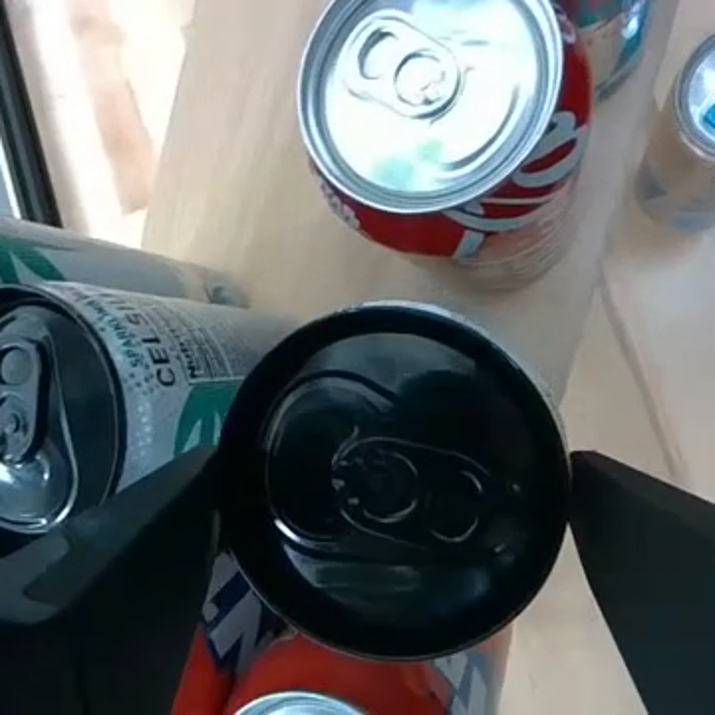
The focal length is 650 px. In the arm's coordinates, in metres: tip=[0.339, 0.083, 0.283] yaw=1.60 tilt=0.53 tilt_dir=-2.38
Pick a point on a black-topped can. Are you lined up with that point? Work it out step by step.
Black-topped can: pixel (396, 463)
Where the gripper would land: (396, 475)
Gap right in the image ≈ 0.003 m
Gap up in the image ≈ 0.003 m
Image right, in the arm's axes = (cos(yaw), sin(yaw)) = (cos(1.60), sin(1.60)) = (-0.029, 1.000)
Image up, in the arm's axes = (-sin(yaw), cos(yaw)) = (-1.000, -0.029)
Move = gap right * image right + gap up * image up = 0.003 * (-0.029, 1.000) + 0.003 * (-1.000, -0.029) = (-0.003, 0.003) m
Goal = tip + move = (0.339, 0.083) + (-0.003, 0.003) = (0.336, 0.086) m
Distance to move = sqrt((-0.003)^2 + 0.003^2) = 0.004 m
Lined up (within 0.02 m)? 0.004 < 0.02, so yes
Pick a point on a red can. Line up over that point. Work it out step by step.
Red can: pixel (447, 686)
Where the gripper would land: (396, 475)
Gap right in the image ≈ -0.001 m
Gap up in the image ≈ -0.056 m
Image right, in the arm's axes = (cos(yaw), sin(yaw)) = (cos(1.60), sin(1.60)) = (-0.029, 1.000)
Image up, in the arm's axes = (-sin(yaw), cos(yaw)) = (-1.000, -0.029)
Move = gap right * image right + gap up * image up = -0.001 * (-0.029, 1.000) + (-0.056) * (-1.000, -0.029) = (0.056, 0.001) m
Goal = tip + move = (0.339, 0.083) + (0.056, 0.001) = (0.395, 0.084) m
Distance to move = sqrt(0.056^2 + 0.001^2) = 0.056 m
Lined up already (within 0.02 m)? 0.056 >= 0.02, so no
